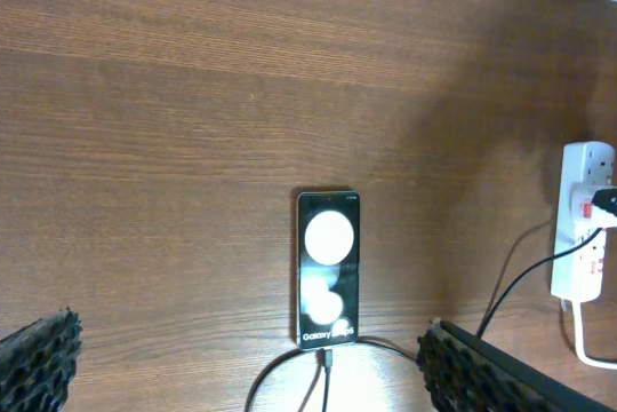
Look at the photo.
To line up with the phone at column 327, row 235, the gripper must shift right.
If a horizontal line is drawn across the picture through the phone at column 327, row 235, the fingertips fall below it.
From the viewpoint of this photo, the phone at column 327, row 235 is 38.4 centimetres away.
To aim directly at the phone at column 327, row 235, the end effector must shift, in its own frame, down.
